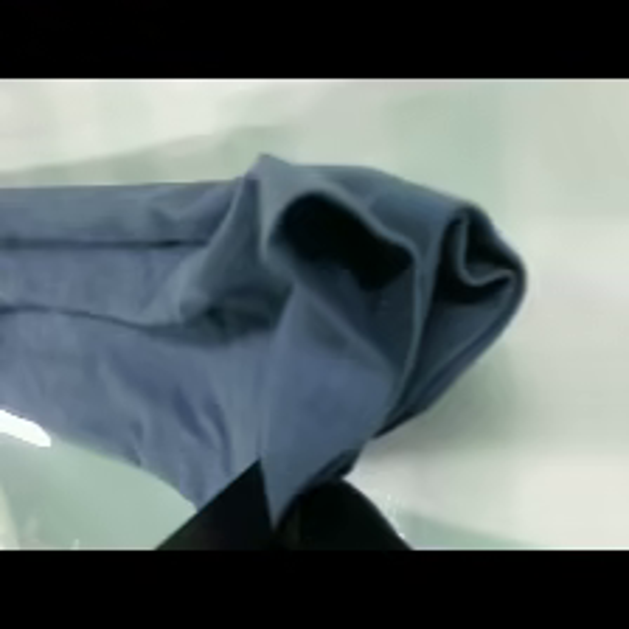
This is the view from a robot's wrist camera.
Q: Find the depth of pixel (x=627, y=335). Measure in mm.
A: Around 184 mm
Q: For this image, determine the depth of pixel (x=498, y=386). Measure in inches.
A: Around 8.6 in
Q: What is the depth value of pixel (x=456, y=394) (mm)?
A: Around 231 mm
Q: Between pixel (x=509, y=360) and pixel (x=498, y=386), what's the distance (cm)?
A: Around 1.1 cm
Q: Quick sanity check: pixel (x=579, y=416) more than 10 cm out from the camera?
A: Yep
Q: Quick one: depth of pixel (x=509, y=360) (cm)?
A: Around 21.2 cm
